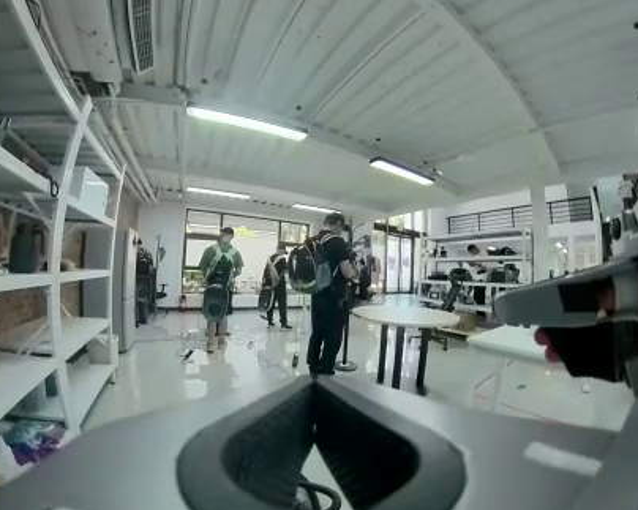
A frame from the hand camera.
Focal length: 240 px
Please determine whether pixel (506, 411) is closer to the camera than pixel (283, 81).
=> Yes.
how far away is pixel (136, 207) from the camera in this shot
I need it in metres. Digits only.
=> 4.46
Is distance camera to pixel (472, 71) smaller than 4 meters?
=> Yes.
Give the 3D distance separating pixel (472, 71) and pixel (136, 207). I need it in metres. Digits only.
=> 6.04
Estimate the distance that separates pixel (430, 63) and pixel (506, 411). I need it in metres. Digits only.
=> 2.94
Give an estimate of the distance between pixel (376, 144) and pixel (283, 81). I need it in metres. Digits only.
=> 1.53
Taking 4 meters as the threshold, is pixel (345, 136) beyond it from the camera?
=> No.
